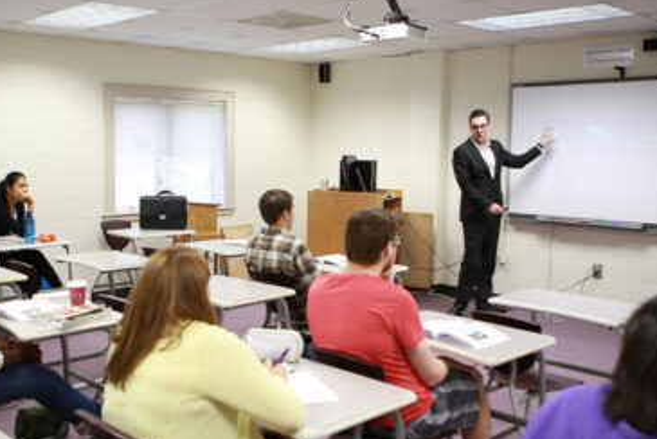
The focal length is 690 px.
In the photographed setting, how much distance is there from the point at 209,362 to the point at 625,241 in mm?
5779

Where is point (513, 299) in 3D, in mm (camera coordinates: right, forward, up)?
(1003, 3890, -440)

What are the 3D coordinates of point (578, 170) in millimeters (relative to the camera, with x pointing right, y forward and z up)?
(2341, 6810, 463)

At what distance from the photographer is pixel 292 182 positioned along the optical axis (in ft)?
29.1

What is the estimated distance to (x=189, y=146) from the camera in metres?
7.87

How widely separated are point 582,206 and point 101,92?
4.86 meters

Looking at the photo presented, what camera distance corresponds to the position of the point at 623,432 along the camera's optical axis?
3.85 ft

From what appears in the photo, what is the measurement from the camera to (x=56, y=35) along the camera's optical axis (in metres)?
6.49

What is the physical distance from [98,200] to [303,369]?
17.1 ft

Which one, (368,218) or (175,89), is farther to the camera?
(175,89)

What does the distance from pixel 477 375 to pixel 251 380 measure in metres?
1.36

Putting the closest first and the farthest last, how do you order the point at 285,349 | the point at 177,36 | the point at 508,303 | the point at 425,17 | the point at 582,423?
1. the point at 582,423
2. the point at 285,349
3. the point at 508,303
4. the point at 425,17
5. the point at 177,36

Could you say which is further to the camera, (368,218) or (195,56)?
(195,56)

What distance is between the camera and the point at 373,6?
17.0ft

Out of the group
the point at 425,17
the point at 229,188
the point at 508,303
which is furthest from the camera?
the point at 229,188

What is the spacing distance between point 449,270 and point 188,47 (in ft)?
12.3

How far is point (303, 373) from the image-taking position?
2305mm

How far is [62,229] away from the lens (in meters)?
6.68

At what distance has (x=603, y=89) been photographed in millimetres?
6616

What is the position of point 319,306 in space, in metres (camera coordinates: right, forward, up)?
(-0.04, 2.56, -0.32)

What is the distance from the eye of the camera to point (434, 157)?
304 inches

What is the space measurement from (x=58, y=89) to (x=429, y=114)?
390 cm

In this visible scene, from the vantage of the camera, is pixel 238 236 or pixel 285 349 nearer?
pixel 285 349
